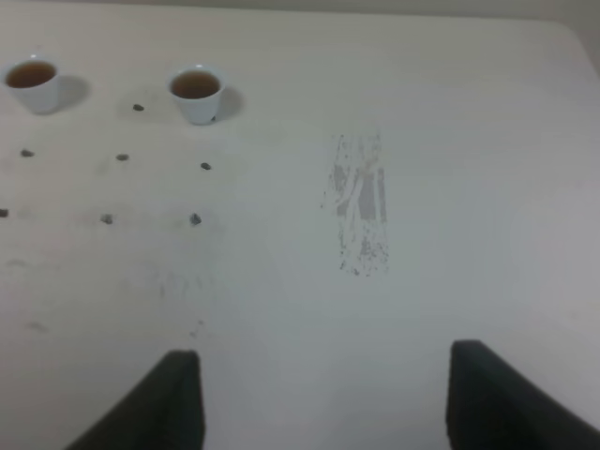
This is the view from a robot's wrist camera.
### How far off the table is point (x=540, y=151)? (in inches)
0.0 inches

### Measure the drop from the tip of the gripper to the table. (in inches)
9.9 inches

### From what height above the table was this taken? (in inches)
14.3 inches

